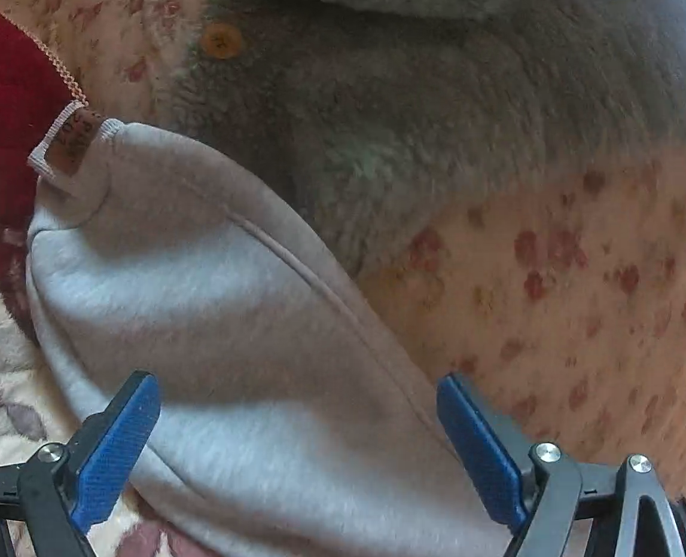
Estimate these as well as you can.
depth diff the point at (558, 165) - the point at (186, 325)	4 centimetres
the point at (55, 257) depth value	16 centimetres
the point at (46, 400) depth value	17 centimetres
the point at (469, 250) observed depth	24 centimetres
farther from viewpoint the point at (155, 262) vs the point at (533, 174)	the point at (533, 174)
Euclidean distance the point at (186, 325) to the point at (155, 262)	4 centimetres
